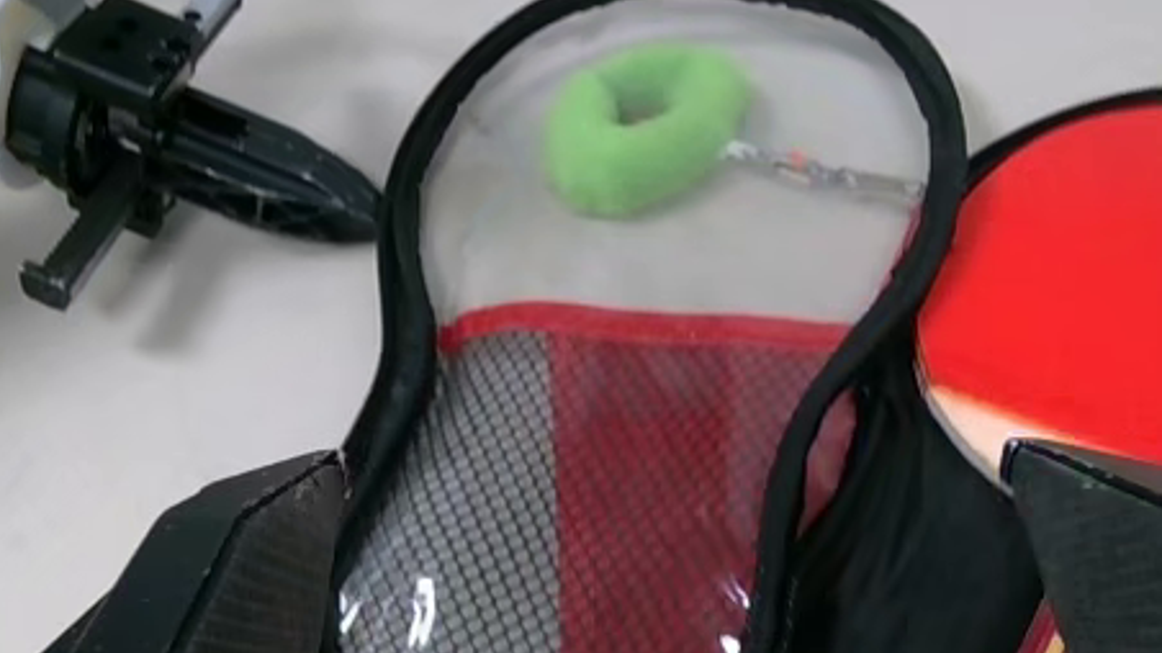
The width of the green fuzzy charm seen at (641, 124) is 7.6 centimeters.
